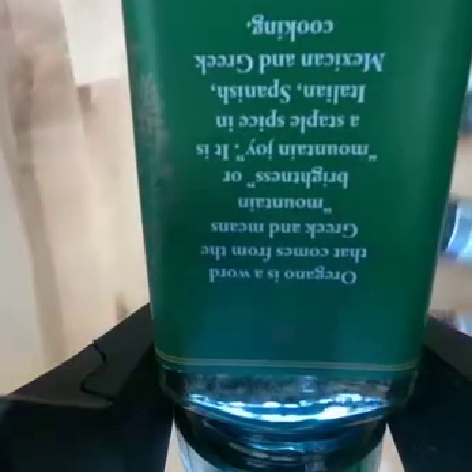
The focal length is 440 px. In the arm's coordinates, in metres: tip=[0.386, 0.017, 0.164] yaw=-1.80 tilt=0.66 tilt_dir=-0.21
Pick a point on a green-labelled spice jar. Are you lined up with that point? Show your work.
Green-labelled spice jar: pixel (291, 173)
Where the gripper would land if lowered vertically: (274, 307)
Error right in the image ~ -0.001 m
Error up in the image ~ 0.010 m
Image right, in the arm's axes = (cos(yaw), sin(yaw)) = (cos(-1.80), sin(-1.80)) = (-0.227, -0.974)
Image up, in the arm's axes = (-sin(yaw), cos(yaw)) = (0.974, -0.227)
Move = error right * image right + error up * image up = -0.001 * (-0.227, -0.974) + 0.010 * (0.974, -0.227) = (0.010, -0.001) m
New position = tip + move = (0.386, 0.017) + (0.010, -0.001) = (0.396, 0.016) m
Distance to move = sqrt(0.010**2 + (-0.001)**2) = 0.010 m
Lined up (within 0.02 m)? 0.010 < 0.02, so yes
